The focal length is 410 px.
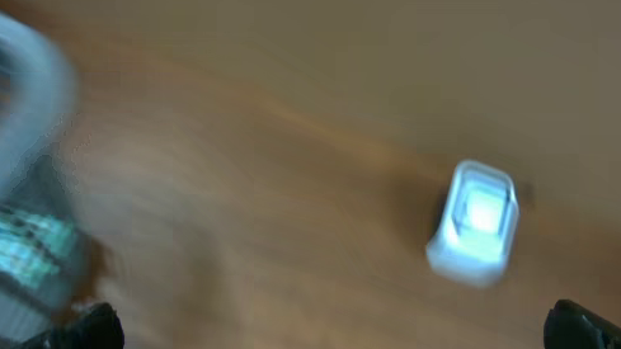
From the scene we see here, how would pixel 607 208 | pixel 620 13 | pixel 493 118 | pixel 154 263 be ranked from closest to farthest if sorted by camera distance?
pixel 620 13, pixel 154 263, pixel 493 118, pixel 607 208

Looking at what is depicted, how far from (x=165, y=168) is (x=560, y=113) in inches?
20.51

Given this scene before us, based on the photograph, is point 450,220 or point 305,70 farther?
point 305,70

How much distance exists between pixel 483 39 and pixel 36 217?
1.693 feet

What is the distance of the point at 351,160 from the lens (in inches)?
24.65

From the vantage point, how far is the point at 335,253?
0.55 metres

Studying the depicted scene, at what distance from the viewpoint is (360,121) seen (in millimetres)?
632

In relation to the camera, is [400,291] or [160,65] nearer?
[400,291]

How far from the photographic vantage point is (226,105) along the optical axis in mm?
637

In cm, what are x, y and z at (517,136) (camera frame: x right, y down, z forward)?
(29.0, -5.3, 55.8)

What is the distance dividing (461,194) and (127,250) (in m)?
0.42

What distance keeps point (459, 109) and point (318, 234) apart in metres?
0.26

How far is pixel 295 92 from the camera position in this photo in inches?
24.55

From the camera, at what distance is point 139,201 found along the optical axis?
53.7 cm

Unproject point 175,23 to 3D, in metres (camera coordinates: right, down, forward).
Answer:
(-0.185, -0.208, 0.582)

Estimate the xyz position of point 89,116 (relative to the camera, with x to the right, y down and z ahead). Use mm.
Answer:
(-304, -80, 587)

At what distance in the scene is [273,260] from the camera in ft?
1.73

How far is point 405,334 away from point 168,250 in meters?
0.31

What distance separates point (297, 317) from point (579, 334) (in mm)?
447

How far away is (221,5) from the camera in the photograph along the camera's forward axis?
53.2 centimetres

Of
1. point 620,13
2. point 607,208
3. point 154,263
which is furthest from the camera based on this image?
point 607,208

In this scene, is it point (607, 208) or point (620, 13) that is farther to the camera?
point (607, 208)

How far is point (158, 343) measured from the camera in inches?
18.00
